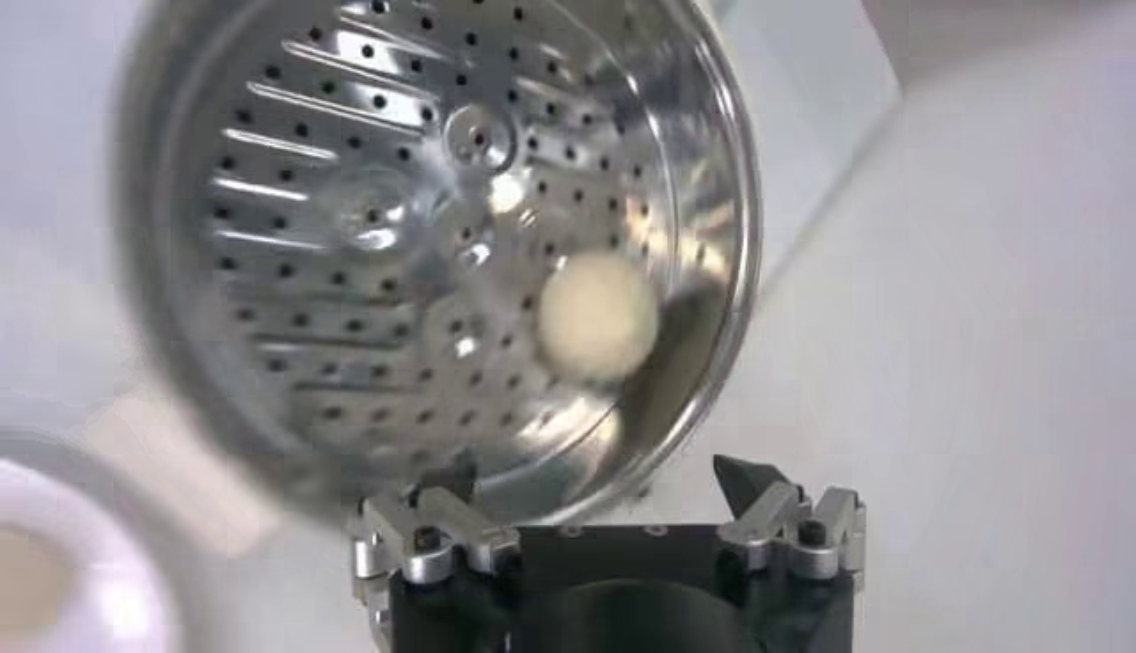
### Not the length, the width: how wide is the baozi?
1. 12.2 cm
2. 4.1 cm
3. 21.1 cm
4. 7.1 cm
4

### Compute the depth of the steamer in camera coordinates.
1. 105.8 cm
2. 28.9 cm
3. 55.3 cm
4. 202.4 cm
2

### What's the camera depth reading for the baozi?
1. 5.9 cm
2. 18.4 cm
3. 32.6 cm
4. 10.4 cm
3

